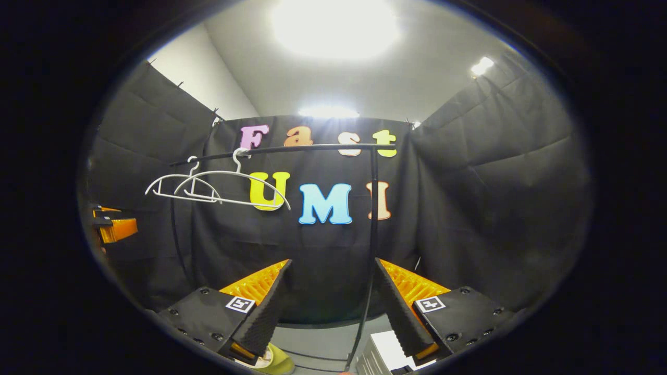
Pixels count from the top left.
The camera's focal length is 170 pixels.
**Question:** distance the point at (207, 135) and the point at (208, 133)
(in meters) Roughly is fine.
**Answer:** 0.03 meters

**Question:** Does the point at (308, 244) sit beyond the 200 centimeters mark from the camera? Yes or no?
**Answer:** no

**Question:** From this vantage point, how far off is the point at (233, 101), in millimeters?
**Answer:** 2144 millimeters

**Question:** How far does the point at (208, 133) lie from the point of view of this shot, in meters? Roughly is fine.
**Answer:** 1.10 meters

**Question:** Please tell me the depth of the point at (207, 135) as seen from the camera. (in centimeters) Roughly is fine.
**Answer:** 109 centimeters

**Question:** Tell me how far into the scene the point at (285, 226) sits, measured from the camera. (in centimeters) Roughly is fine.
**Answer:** 103 centimeters

